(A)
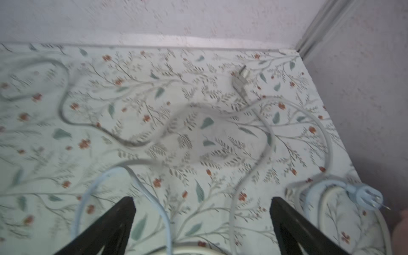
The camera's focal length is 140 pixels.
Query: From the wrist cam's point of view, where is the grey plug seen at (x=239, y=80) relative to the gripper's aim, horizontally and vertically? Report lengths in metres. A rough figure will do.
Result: 0.09 meters right and 0.02 meters up
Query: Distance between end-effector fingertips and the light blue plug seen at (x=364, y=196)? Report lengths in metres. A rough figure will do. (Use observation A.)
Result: About 0.30 meters
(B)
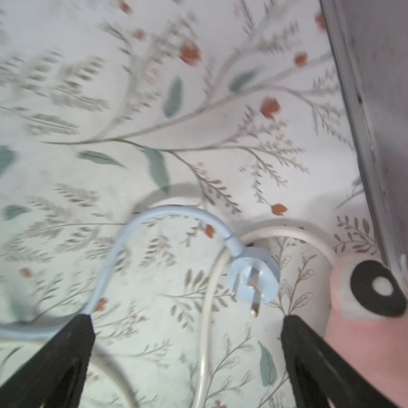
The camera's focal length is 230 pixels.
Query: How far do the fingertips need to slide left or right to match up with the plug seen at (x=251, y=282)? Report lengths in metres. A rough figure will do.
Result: 0.05 meters right
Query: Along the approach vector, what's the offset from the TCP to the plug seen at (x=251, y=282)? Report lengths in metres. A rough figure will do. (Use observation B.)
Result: About 0.06 meters
